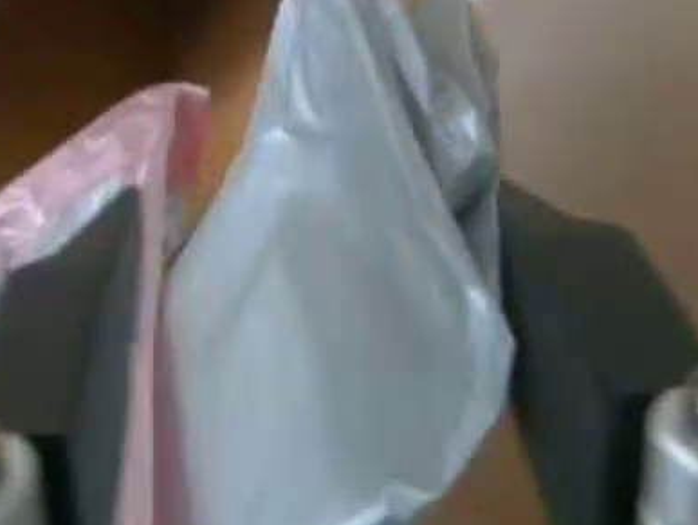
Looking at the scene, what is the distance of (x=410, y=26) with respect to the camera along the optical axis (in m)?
0.127

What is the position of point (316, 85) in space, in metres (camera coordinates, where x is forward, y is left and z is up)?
(0.122, 0.005, 0.019)

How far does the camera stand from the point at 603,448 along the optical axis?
96 millimetres

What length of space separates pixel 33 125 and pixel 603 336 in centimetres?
59.2

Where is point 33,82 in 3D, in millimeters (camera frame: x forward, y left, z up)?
(639, 241, 103)

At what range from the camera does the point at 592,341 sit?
0.335ft

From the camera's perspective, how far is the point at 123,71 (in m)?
0.713

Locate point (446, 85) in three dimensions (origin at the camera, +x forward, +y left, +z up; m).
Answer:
(0.125, -0.013, 0.019)

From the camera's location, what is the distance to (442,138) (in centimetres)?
12.1

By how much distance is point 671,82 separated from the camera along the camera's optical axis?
0.689 feet

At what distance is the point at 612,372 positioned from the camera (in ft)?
0.321

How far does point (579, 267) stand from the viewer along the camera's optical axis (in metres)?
0.113

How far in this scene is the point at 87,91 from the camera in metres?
0.679
